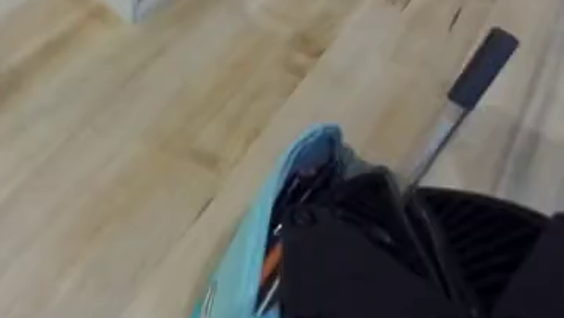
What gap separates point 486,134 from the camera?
0.61 meters

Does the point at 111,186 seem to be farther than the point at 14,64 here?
No

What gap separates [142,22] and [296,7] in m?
0.18

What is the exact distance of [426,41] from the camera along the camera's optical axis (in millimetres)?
660

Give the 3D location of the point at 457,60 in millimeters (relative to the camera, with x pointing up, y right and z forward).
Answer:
(114, 202, 655)

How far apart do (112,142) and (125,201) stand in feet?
0.20

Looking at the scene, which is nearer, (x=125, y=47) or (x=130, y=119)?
(x=130, y=119)

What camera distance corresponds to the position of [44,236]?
45.8 cm

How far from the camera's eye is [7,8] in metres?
0.56

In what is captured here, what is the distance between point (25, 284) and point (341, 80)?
358mm

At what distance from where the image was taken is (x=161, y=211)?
0.49 m

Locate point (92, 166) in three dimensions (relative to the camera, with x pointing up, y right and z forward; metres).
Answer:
(-0.006, -0.166, 0.496)

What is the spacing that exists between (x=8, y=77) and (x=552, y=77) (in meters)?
0.59

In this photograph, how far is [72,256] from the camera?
45.4 centimetres

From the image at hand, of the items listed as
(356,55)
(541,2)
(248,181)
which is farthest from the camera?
(541,2)

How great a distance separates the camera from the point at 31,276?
1.444 feet

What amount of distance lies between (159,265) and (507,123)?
1.307 ft

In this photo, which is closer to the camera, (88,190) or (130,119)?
(88,190)

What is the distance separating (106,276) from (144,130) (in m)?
0.14

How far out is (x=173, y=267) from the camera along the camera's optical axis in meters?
0.47

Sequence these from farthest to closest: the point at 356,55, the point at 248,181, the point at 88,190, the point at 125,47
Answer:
the point at 356,55, the point at 125,47, the point at 248,181, the point at 88,190

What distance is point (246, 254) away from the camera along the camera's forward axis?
385 mm

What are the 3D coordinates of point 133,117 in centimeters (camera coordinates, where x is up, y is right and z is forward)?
(3.9, -14.0, 52.8)
